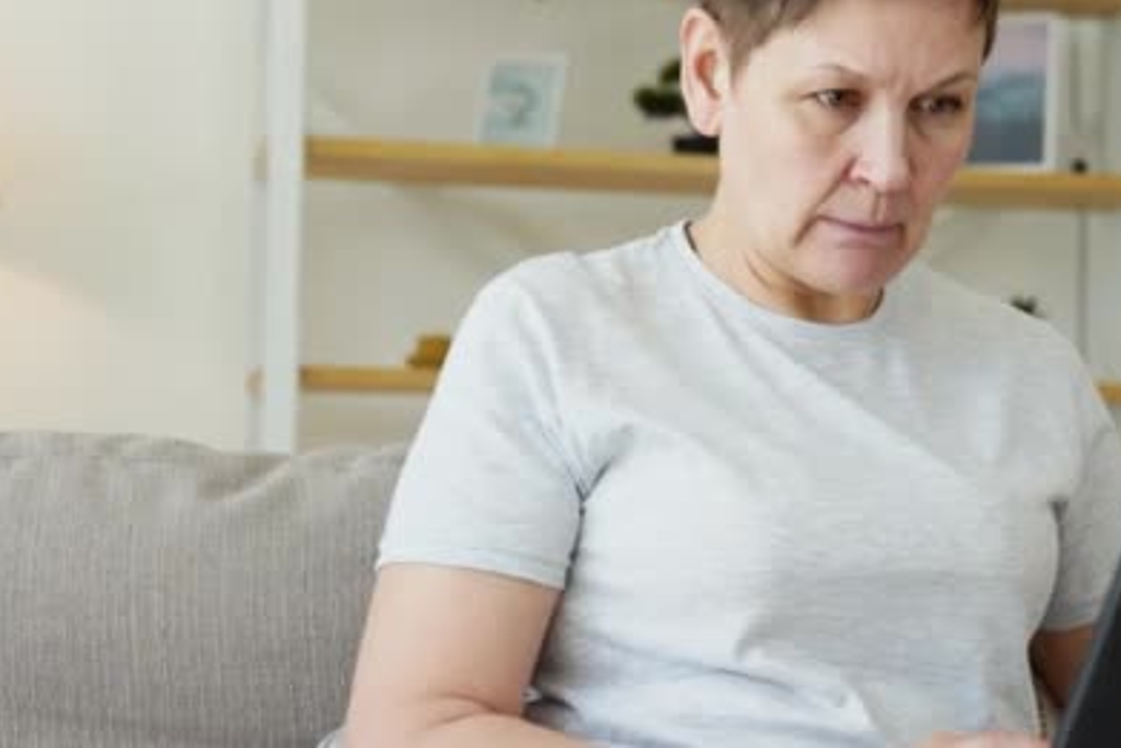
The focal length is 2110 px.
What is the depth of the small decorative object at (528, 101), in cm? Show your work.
Edges: (522, 57), (522, 146)
Physical size ≈ 13.6 cm
Size in the image = 146 - 57 = 89 px
Depth = focal length · physical size / size in the image = 2110 · 13.6 / 89 = 322.4 cm
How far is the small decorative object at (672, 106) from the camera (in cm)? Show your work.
Edges: (667, 60), (711, 155)
Physical size ≈ 15.9 cm
Size in the image = √((711 - 667)² + (155 - 60)²) = 105 px
Depth = focal length · physical size / size in the image = 2110 · 15.9 / 105 = 319.5 cm
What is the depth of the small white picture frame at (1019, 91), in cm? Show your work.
Edges: (1019, 14), (1019, 167)
Physical size ≈ 24.3 cm
Size in the image = 167 - 14 = 153 px
Depth = focal length · physical size / size in the image = 2110 · 24.3 / 153 = 335.1 cm
